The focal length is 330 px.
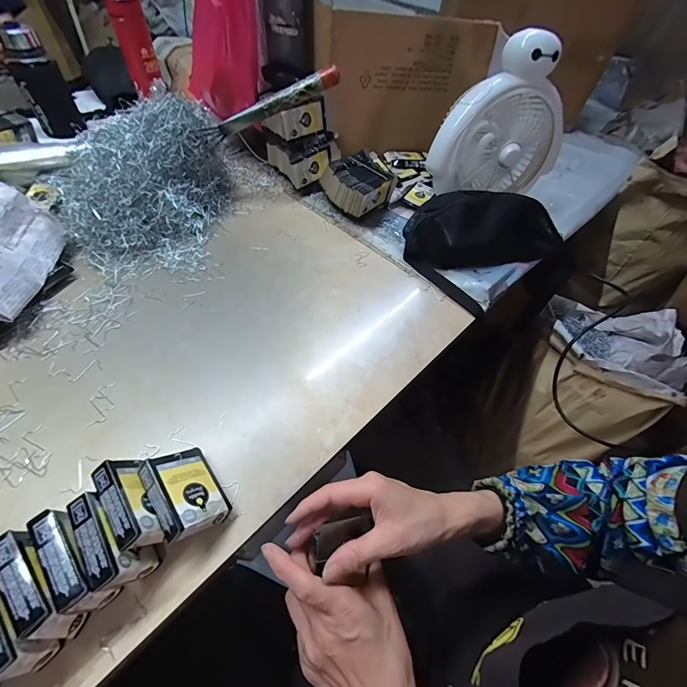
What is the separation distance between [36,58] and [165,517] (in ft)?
2.950

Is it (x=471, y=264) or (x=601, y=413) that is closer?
(x=471, y=264)

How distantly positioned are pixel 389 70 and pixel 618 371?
0.794 metres

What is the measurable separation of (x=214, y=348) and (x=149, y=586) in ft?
0.822

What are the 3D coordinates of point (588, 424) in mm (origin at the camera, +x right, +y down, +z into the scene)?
(580, 192, 782)

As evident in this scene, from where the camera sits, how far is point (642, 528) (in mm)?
288

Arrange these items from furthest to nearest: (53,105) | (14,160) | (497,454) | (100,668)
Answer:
(497,454)
(53,105)
(14,160)
(100,668)

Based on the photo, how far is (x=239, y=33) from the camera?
0.558m

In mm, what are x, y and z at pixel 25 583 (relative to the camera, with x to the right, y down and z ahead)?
(-223, 169, 232)

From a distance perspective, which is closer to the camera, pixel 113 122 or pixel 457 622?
pixel 457 622

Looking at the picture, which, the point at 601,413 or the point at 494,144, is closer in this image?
the point at 494,144

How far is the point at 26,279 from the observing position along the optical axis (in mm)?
426

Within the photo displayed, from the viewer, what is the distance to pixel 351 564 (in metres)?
0.258

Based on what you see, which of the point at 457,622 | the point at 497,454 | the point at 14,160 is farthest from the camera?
the point at 497,454

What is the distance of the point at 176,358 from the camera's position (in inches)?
16.49

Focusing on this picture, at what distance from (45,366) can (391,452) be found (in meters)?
0.860

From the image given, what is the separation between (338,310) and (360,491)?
11.02 inches

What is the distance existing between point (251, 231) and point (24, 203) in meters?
0.304

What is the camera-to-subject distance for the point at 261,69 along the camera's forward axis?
60.0cm

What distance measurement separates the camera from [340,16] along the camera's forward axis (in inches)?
22.79

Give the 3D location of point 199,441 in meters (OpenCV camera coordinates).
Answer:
(-0.157, 0.106, 0.360)

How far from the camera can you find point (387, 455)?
101.9 cm

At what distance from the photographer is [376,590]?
0.945ft
